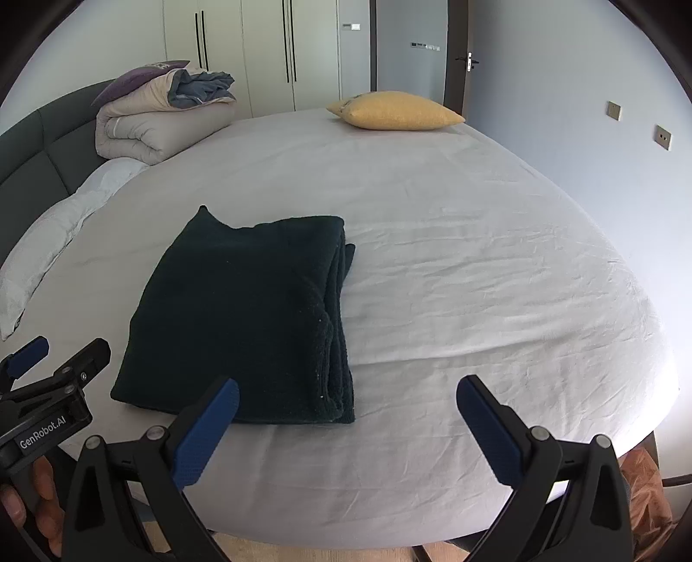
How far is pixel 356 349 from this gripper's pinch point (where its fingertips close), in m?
0.10

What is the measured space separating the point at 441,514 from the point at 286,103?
275.6 centimetres

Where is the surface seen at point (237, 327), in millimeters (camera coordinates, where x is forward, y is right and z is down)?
(187, -83, 23)

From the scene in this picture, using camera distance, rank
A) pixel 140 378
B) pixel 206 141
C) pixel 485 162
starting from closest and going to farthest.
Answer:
pixel 140 378 < pixel 485 162 < pixel 206 141

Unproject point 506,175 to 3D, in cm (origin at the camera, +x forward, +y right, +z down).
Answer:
(52.6, 39.4, -30.4)

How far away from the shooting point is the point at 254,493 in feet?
0.48

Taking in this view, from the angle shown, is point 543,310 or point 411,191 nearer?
point 543,310

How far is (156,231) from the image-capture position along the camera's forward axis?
1.372 feet

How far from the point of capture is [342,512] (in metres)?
0.14

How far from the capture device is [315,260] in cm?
23.2

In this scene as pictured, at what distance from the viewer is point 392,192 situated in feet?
1.44

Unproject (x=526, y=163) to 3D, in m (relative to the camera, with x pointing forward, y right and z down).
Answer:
(0.614, 0.555, -0.417)

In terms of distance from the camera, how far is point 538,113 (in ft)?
4.05

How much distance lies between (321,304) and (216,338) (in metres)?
0.09

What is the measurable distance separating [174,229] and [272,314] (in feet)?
1.22

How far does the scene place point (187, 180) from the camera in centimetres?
58.9

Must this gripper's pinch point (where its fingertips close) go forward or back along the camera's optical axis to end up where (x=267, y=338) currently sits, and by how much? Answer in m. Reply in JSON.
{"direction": "forward", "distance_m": 0.052}

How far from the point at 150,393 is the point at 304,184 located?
0.44 metres

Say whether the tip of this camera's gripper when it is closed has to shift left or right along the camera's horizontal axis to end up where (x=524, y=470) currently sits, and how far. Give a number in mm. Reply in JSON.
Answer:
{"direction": "right", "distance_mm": 51}

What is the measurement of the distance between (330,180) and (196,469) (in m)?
0.51

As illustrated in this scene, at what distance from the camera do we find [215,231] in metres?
0.28

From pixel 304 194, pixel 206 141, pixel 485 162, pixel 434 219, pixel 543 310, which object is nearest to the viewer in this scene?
pixel 543 310

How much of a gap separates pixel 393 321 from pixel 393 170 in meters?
0.40

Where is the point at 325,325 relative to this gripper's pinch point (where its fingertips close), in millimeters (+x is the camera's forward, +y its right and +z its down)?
(53, -17, -17)

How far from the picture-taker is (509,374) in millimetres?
203

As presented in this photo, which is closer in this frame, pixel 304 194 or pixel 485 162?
pixel 304 194

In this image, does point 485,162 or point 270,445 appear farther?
point 485,162
